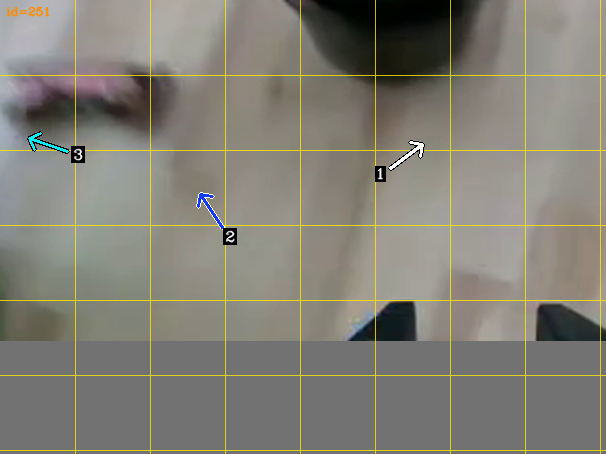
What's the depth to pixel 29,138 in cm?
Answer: 44.4
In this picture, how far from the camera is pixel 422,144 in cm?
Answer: 39.6
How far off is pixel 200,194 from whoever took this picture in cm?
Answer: 40.9
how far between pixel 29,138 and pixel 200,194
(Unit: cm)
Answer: 11.6
